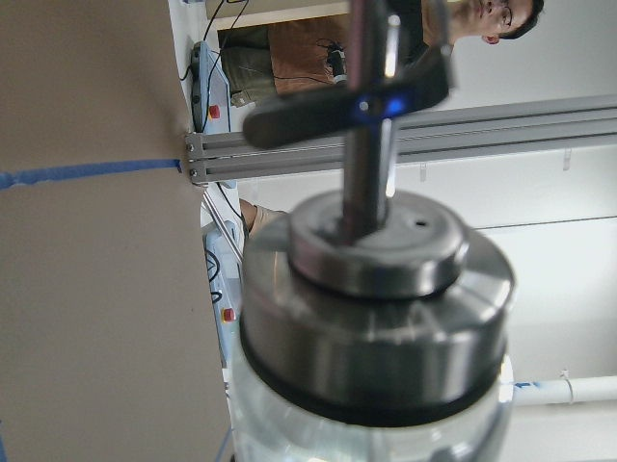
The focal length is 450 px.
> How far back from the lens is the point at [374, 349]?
14.2 cm.
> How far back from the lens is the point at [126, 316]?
40.4 cm.
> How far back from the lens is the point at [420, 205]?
18.8 cm.
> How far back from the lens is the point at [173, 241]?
52.2 cm.
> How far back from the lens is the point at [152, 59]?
51.0 cm.
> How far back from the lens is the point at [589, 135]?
54.6 cm.
